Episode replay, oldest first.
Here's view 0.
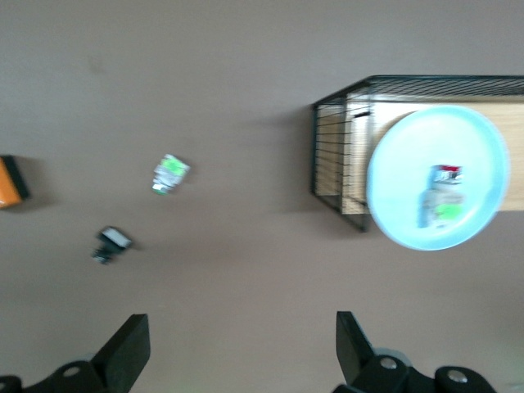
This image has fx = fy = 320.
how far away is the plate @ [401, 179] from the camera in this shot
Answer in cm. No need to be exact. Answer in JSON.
{"value_cm": 41}

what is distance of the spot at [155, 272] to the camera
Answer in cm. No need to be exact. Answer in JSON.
{"value_cm": 58}

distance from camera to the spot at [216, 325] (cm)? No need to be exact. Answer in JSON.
{"value_cm": 62}

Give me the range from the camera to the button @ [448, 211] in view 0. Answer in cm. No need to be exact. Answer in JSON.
{"value_cm": 42}

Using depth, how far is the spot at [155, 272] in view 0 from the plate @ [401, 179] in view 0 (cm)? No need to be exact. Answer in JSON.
{"value_cm": 45}

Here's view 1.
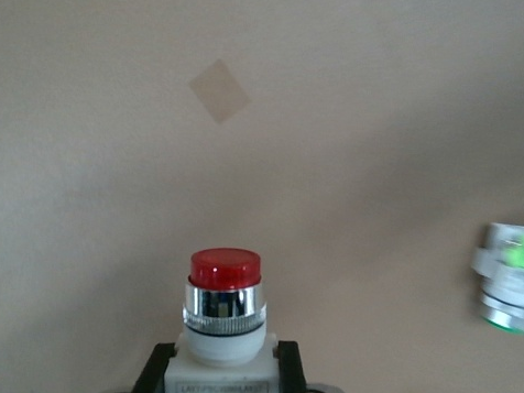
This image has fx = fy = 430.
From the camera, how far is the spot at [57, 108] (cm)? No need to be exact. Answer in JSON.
{"value_cm": 25}

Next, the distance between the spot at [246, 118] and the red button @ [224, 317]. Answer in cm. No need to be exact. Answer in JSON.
{"value_cm": 14}

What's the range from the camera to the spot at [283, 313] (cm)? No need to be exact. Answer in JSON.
{"value_cm": 28}

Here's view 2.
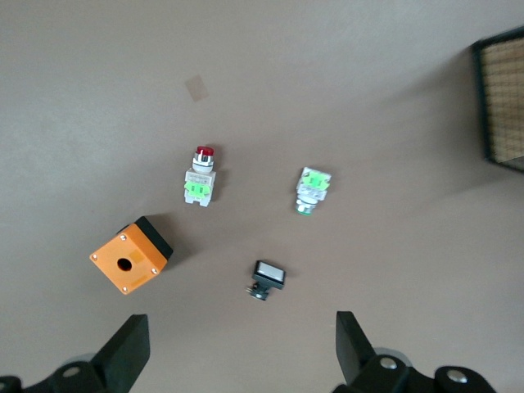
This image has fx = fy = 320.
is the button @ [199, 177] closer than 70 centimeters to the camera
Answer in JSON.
{"value": true}

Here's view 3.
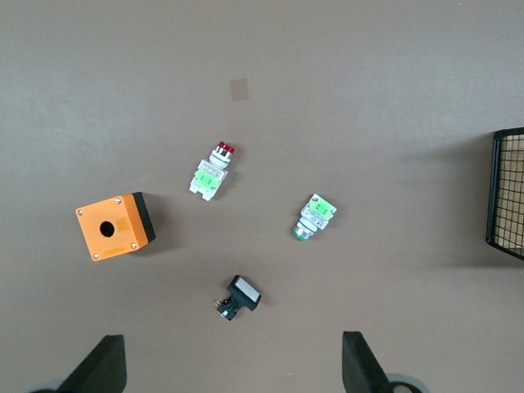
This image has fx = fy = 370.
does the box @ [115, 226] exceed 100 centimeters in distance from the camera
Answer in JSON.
{"value": false}

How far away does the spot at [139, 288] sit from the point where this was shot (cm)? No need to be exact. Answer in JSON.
{"value_cm": 57}

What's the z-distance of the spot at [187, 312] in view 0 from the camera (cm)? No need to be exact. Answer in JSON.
{"value_cm": 61}

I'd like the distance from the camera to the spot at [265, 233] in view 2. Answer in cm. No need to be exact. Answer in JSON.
{"value_cm": 49}

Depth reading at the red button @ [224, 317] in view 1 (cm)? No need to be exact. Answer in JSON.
{"value_cm": 14}

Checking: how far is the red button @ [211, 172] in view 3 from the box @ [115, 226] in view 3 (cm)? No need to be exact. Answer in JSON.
{"value_cm": 15}

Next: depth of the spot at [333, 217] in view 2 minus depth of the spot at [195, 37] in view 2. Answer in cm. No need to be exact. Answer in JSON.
{"value_cm": 7}

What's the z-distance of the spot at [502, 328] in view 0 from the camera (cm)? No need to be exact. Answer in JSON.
{"value_cm": 67}

